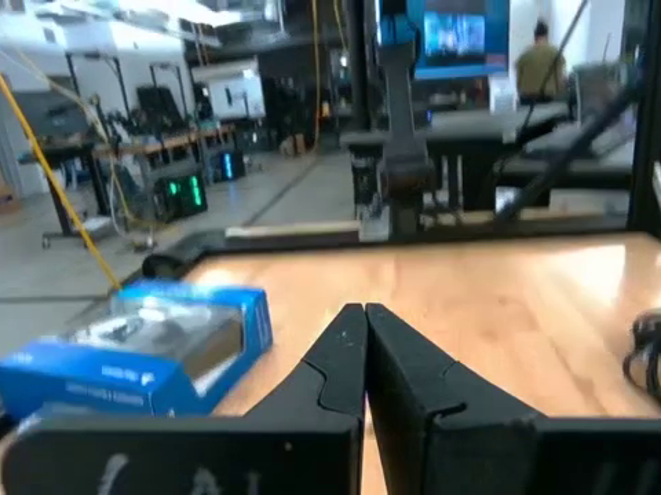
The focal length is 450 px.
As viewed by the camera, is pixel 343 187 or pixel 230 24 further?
pixel 230 24

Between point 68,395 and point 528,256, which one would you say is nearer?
point 68,395

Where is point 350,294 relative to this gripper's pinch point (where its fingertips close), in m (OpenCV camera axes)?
(0.019, 0.043, 0.483)

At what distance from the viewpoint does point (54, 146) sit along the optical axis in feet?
13.614

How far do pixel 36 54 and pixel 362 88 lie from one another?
18.680 ft

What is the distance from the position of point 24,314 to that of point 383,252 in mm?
3084

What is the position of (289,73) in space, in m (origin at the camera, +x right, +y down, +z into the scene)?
(-0.574, -2.450, 6.276)

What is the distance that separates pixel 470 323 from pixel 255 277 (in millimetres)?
343

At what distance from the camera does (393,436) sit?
7.8cm

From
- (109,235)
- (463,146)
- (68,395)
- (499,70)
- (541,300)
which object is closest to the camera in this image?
(68,395)

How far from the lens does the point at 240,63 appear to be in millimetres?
6150

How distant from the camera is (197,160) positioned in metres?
6.237

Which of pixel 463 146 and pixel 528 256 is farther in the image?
pixel 463 146

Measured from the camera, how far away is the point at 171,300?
464 millimetres

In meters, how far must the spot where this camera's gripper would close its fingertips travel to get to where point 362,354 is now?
0.032

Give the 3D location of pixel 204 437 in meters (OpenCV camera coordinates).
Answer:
(-0.010, 0.015, 0.034)

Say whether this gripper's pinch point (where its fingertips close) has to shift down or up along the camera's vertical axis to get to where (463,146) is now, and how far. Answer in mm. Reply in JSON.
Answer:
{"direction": "up", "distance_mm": 259}

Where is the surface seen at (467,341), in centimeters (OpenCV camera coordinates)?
(13.9, 9.6, 45.5)

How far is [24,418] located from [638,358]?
54.2 cm

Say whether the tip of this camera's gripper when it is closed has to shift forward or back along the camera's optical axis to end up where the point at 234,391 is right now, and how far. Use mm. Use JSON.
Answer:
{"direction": "forward", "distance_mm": 306}

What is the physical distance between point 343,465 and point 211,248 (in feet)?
2.651

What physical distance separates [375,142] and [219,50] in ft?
18.589

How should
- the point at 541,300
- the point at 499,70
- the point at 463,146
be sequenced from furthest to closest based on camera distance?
the point at 499,70 → the point at 463,146 → the point at 541,300

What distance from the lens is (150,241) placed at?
425.1 centimetres

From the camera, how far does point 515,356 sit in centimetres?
41.9

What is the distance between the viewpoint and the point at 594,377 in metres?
0.379

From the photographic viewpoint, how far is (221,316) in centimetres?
42.6
